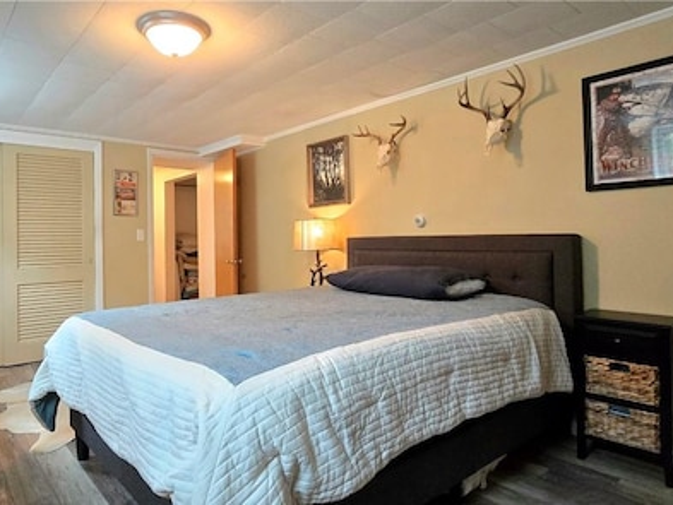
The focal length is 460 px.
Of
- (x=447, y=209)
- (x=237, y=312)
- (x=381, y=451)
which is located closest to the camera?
(x=381, y=451)

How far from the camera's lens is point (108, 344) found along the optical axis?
157cm

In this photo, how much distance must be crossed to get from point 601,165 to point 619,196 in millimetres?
171

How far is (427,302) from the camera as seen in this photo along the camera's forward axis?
2.41 metres

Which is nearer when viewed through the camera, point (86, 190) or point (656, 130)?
point (656, 130)

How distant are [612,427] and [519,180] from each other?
4.34ft

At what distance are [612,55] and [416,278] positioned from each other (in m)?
1.44

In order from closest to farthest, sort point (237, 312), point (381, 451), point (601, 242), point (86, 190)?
point (381, 451) < point (237, 312) < point (601, 242) < point (86, 190)

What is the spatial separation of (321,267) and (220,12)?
2313 mm

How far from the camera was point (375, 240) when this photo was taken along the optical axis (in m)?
3.46

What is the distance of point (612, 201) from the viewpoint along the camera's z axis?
2.50 m

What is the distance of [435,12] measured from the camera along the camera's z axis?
2.15 meters

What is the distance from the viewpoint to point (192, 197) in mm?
7706

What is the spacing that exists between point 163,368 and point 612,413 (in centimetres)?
197

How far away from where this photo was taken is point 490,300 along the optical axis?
8.03 feet

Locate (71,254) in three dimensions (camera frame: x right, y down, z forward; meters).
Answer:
(-2.44, 0.02, 3.97)

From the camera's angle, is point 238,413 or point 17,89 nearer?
point 238,413

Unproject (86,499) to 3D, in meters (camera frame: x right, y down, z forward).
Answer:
(-1.00, 0.98, 1.73)

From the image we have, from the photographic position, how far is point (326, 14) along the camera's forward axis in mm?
2081

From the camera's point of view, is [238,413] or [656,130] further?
[656,130]

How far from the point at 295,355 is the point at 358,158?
100 inches

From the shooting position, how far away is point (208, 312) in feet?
6.63

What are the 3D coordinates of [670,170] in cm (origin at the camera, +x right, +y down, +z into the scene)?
(148, -37, 232)
